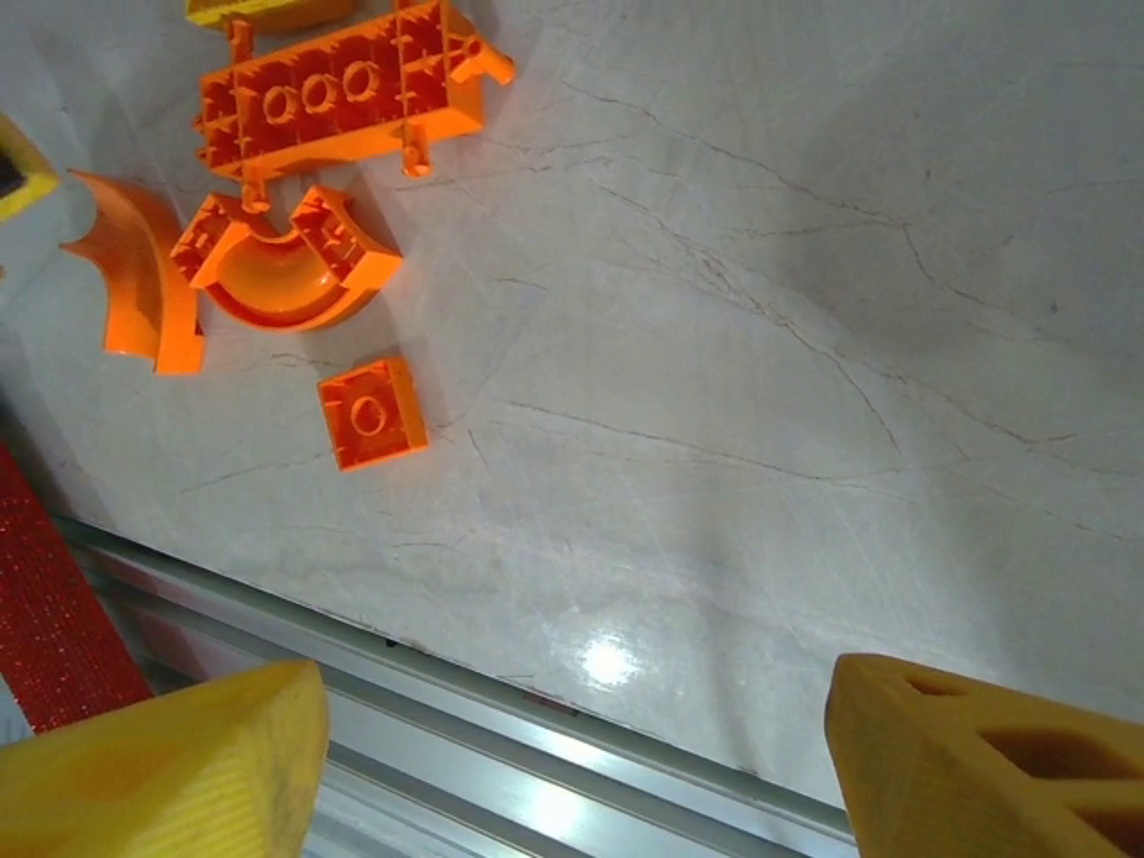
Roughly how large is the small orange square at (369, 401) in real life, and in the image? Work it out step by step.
True span: about 3.2 cm
Edges: (360, 367), (384, 459)
Span in pixels = sqrt((384 - 360)^2 + (459 - 367)^2) = 95 px
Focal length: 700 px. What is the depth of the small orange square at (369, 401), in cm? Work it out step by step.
Depth = focal length * true span / span in pixels = 700 * 3.2 / 95 = 23.6 cm
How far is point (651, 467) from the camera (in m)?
0.210
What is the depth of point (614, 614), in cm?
21.9
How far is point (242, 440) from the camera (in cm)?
27.2
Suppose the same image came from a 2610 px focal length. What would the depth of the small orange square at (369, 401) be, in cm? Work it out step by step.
Depth = focal length * true span / span in pixels = 2610 * 3.2 / 95 = 87.9 cm
